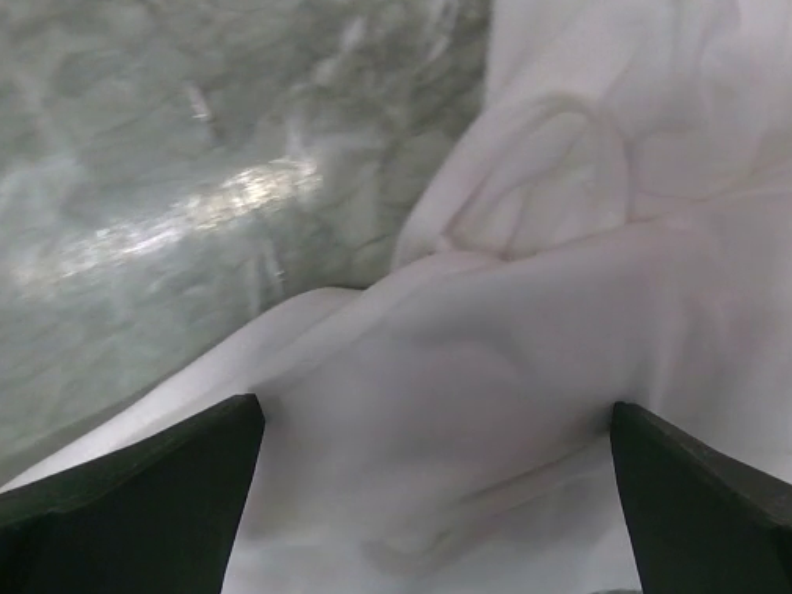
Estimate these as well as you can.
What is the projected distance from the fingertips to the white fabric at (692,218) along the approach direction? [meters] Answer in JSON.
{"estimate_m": 0.032}
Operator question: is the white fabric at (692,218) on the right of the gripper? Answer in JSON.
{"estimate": true}
